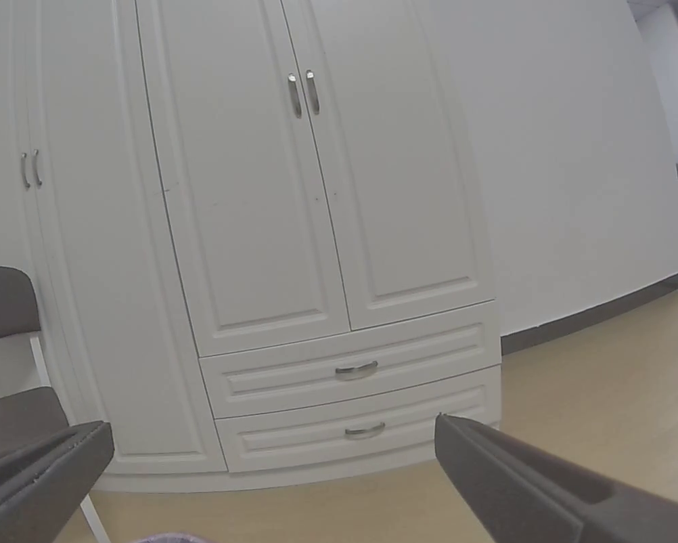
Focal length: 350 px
1. What's the distance from my viewpoint to point x=342, y=151? (Unit: cm) A rough figure will do.
About 83 centimetres.
2. Depth reading at point x=178, y=66? (Unit: cm) A rough figure will do.
About 75 centimetres.
3. Camera distance of point x=456, y=334? (Unit: cm) A rough figure will do.
About 92 centimetres.
4. Range to point x=540, y=323? (Unit: cm) A rough figure will do.
About 156 centimetres.
5. Point x=450, y=539 closer than 40 centimetres to the lens?
No.
6. How far off is point x=292, y=153 from whoever took this picture? (Unit: cm) A rough figure will do.
About 82 centimetres.
7. Could you tell me how far apart point x=235, y=527 and point x=450, y=539 really are? (Unit: cm) A rough figure will do.
About 53 centimetres.
